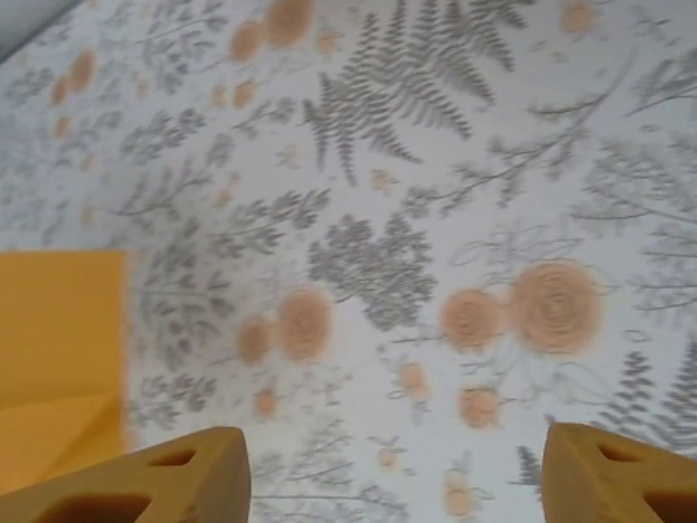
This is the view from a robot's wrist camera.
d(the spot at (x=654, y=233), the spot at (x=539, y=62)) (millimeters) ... 96
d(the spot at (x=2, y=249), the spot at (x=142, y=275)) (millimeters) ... 250
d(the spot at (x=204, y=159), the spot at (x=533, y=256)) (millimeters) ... 253
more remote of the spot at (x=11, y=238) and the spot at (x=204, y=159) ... spot at (x=11, y=238)
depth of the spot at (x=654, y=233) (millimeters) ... 233
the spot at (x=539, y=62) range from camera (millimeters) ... 273
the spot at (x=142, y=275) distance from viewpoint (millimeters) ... 460
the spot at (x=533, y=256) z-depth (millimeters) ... 266
